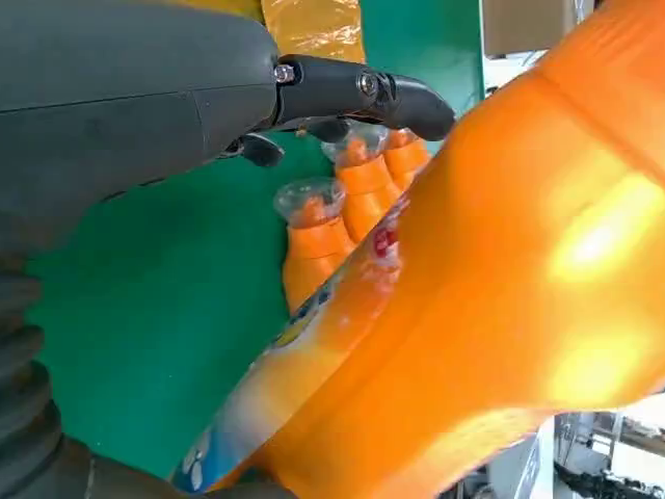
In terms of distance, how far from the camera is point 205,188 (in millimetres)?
327

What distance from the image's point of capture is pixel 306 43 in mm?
372

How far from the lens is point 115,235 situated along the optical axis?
0.282 m

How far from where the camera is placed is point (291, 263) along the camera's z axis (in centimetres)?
37.8

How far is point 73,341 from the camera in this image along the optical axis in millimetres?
270

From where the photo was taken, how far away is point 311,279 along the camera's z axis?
36.9cm
